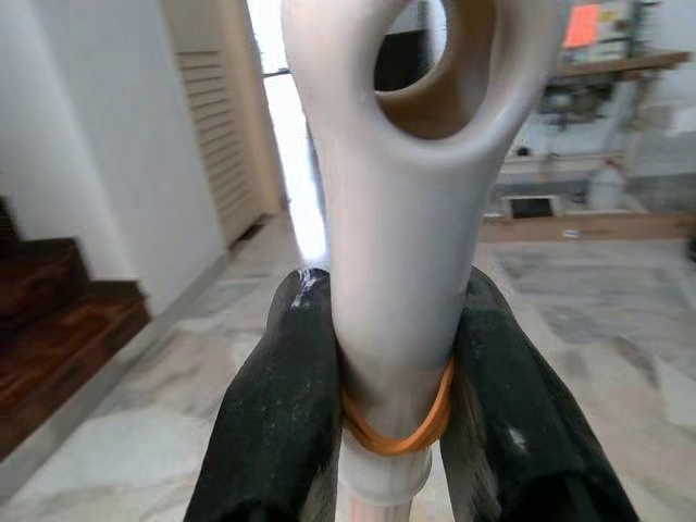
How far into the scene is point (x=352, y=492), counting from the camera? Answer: around 98 millimetres
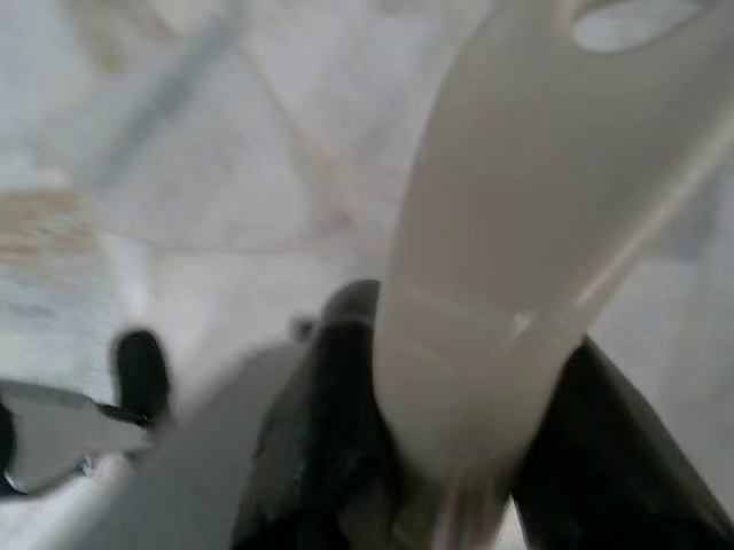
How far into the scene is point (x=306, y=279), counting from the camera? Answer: around 625 millimetres
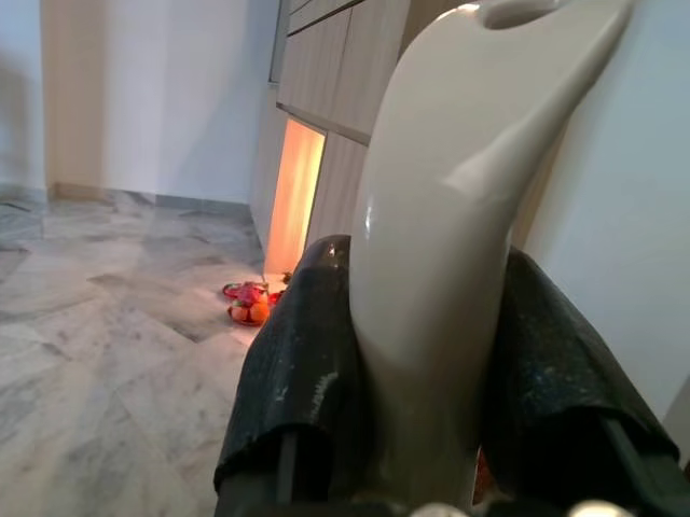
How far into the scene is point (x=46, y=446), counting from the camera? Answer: around 941 millimetres
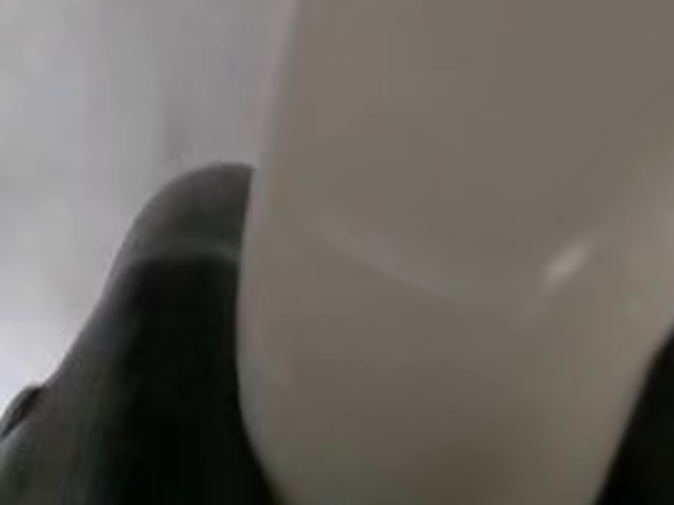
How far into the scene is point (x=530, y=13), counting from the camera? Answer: around 108 millimetres
